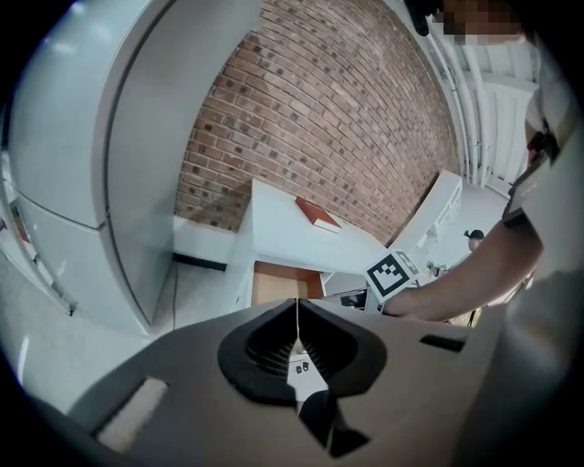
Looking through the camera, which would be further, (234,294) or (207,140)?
(207,140)

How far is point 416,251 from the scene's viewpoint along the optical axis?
60.09 inches

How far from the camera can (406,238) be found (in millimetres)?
1398

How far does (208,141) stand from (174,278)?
2.881 ft

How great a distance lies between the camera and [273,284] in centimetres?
52.2

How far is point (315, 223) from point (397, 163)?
3.473 ft

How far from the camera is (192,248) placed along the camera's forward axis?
831 mm

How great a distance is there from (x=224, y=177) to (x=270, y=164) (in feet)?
0.90

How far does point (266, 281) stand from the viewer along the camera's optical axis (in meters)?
0.52

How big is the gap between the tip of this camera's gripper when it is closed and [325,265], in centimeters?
27.4

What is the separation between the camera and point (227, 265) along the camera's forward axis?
3.053ft

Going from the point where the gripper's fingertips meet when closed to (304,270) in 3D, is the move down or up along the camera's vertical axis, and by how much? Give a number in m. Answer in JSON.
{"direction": "down", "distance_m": 0.105}

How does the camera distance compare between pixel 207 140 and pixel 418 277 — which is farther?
pixel 207 140

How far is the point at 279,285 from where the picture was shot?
0.53 meters

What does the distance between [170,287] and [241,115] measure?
1.09m

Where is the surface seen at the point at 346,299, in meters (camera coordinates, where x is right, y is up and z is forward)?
(0.095, -0.125, 0.227)

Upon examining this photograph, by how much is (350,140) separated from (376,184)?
46.1 cm

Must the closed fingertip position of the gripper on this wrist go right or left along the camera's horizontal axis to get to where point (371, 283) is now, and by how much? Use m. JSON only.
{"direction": "right", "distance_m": 0.119}

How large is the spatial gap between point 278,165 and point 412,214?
5.877 ft

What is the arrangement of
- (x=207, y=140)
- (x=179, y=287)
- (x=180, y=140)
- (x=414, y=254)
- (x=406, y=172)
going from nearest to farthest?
1. (x=180, y=140)
2. (x=207, y=140)
3. (x=179, y=287)
4. (x=406, y=172)
5. (x=414, y=254)

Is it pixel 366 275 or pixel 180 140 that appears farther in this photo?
pixel 180 140

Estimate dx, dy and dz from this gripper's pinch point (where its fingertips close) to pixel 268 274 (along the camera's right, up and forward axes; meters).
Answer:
(-0.109, -0.118, 0.420)

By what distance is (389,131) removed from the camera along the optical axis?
2.574ft

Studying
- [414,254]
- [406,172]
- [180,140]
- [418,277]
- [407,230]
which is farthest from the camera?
[414,254]

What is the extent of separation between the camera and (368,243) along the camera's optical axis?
89.1 centimetres

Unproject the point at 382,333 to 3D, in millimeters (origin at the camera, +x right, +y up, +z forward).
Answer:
(40, -47, 48)

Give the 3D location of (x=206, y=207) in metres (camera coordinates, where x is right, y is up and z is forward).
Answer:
(-0.538, 0.146, 0.760)
